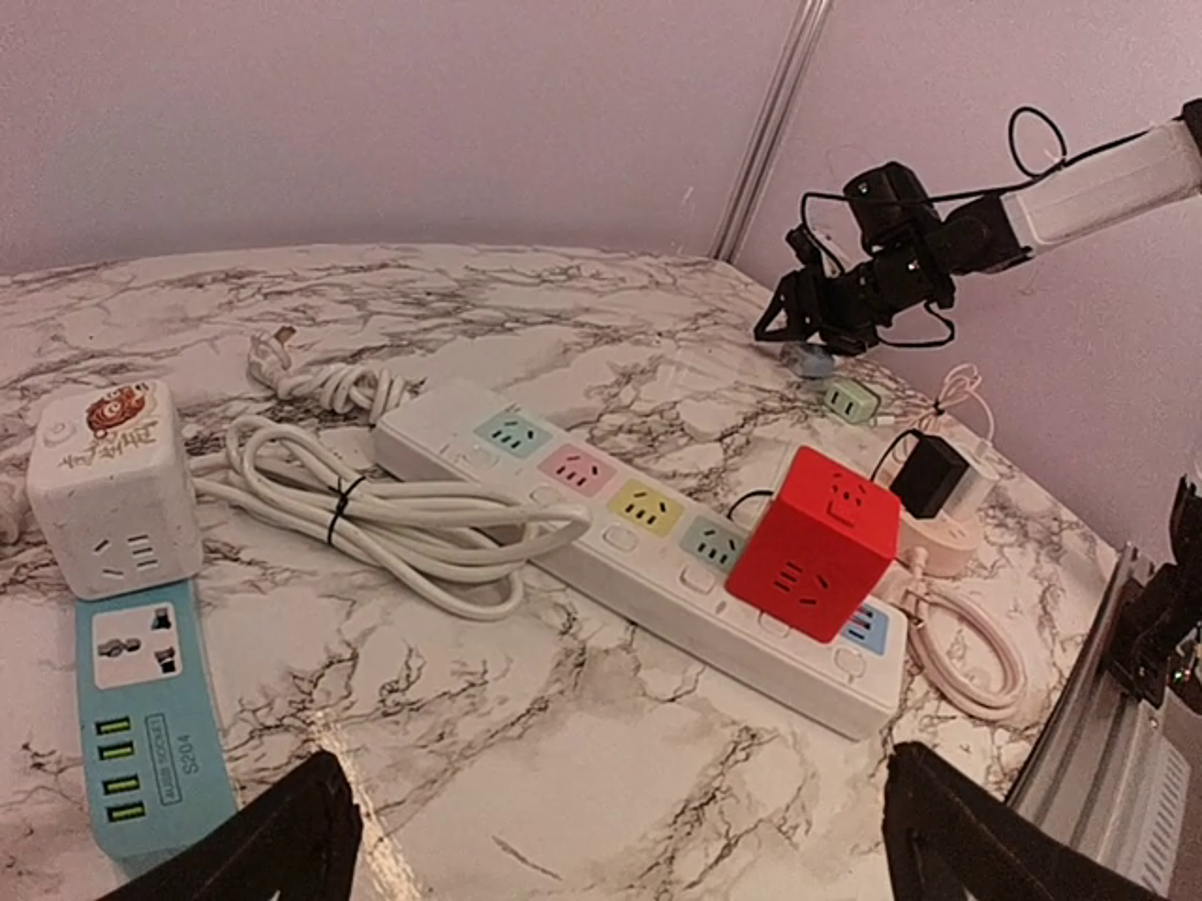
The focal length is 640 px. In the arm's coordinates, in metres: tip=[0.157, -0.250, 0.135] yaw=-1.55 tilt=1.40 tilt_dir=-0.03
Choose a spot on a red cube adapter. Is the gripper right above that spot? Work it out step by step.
Red cube adapter: at (819, 549)
Where the gripper would land: below the picture
Error right in the picture ~ 0.108 m
Error up in the picture ~ 0.148 m
Picture right, in the arm's axes = (cos(yaw), sin(yaw)) = (cos(-1.55), sin(-1.55)) = (0.021, -1.000)
Picture up, in the arm's axes = (-sin(yaw), cos(yaw)) = (1.000, 0.021)
Move = error right * picture right + error up * picture up = 0.108 * (0.021, -1.000) + 0.148 * (1.000, 0.021) = (0.150, -0.105) m
New position = tip + move = (0.157, -0.250) + (0.150, -0.105) = (0.307, -0.355) m
Distance to move = sqrt(0.150**2 + (-0.105)**2) = 0.183 m
Lined up (within 0.02 m)? 0.183 >= 0.02, so no
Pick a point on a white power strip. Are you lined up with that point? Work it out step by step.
White power strip: at (652, 558)
Where the gripper would land: below the picture
Error right in the picture ~ 0.049 m
Error up in the picture ~ 0.173 m
Picture right, in the arm's axes = (cos(yaw), sin(yaw)) = (cos(-1.55), sin(-1.55)) = (0.021, -1.000)
Picture up, in the arm's axes = (-sin(yaw), cos(yaw)) = (1.000, 0.021)
Move = error right * picture right + error up * picture up = 0.049 * (0.021, -1.000) + 0.173 * (1.000, 0.021) = (0.174, -0.045) m
New position = tip + move = (0.157, -0.250) + (0.174, -0.045) = (0.331, -0.295) m
Distance to move = sqrt(0.174**2 + (-0.045)**2) = 0.180 m
Lined up (within 0.02 m)? 0.180 >= 0.02, so no
